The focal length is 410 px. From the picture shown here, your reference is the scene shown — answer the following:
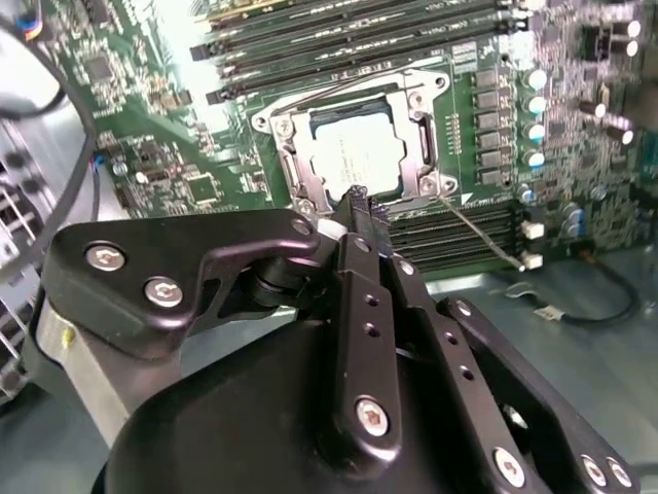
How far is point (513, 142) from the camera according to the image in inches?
8.50

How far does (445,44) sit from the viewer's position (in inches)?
7.64

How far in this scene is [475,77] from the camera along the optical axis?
19.9cm

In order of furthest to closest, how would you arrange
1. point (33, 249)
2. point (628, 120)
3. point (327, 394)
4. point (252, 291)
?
point (628, 120) → point (33, 249) → point (252, 291) → point (327, 394)

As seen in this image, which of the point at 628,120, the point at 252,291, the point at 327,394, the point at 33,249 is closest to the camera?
the point at 327,394

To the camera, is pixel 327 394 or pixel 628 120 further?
pixel 628 120

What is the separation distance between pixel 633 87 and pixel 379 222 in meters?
0.159

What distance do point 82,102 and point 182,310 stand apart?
0.193m

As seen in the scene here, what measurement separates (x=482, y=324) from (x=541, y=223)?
0.135 meters

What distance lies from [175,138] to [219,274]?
16.0cm

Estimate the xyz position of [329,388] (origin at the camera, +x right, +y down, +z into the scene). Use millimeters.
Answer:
(0, 24, 67)

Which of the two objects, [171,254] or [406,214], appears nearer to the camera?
[171,254]

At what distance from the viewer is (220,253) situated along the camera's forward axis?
0.087 metres

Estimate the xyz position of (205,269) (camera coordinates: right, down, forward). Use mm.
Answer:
(-25, 5, 82)

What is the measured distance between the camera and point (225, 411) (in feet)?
0.198

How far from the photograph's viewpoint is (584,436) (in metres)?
0.085

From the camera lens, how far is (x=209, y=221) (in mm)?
94

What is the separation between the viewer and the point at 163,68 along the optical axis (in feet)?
0.676

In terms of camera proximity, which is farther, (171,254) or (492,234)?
(492,234)

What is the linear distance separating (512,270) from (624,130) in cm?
9.6

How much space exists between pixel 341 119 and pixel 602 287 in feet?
0.552

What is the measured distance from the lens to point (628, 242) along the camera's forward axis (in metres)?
0.242

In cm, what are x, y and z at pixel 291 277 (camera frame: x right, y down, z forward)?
(-0.9, 0.9, 10.8)
